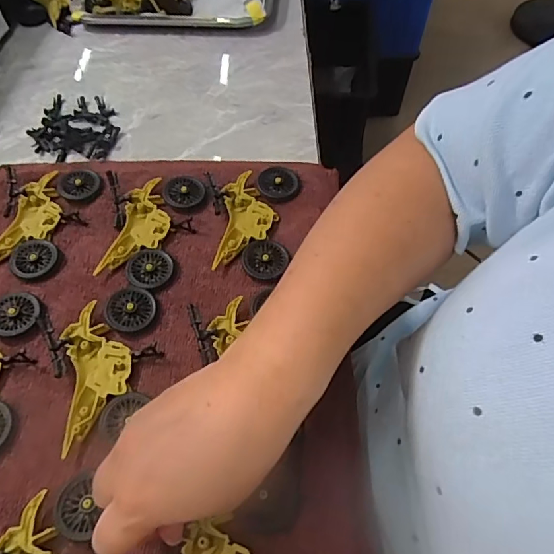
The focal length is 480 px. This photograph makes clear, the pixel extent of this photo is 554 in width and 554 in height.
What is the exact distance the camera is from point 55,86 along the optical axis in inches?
21.27

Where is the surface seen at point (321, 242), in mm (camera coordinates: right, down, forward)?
(26, -20, 273)

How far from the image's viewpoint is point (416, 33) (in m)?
1.439

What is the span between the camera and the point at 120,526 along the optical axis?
0.223m

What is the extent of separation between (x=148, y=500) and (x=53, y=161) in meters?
0.368

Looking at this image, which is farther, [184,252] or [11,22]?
[11,22]

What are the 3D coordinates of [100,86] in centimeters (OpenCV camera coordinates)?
(-20.6, -22.2, 54.1)

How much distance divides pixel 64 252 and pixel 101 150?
13.1cm

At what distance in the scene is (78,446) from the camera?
300mm

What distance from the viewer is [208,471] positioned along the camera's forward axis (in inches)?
8.56

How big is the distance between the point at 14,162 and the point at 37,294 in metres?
0.176

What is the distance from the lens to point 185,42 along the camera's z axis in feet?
1.938

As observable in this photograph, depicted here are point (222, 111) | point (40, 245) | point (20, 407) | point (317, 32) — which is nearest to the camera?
point (20, 407)

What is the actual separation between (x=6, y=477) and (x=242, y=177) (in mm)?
285

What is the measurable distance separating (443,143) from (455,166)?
0.018m

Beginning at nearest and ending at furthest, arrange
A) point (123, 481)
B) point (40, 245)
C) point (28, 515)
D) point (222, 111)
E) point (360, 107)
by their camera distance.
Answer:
point (123, 481)
point (28, 515)
point (40, 245)
point (222, 111)
point (360, 107)

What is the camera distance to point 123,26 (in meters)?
0.600

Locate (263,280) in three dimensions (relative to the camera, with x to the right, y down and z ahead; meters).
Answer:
(-0.011, 0.003, 0.368)

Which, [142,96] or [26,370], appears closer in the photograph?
[26,370]

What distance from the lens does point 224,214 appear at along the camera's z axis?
409mm

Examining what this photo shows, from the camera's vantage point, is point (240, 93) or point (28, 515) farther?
point (240, 93)

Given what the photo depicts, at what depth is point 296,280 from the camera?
0.261 m

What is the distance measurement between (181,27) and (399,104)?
1.313 metres
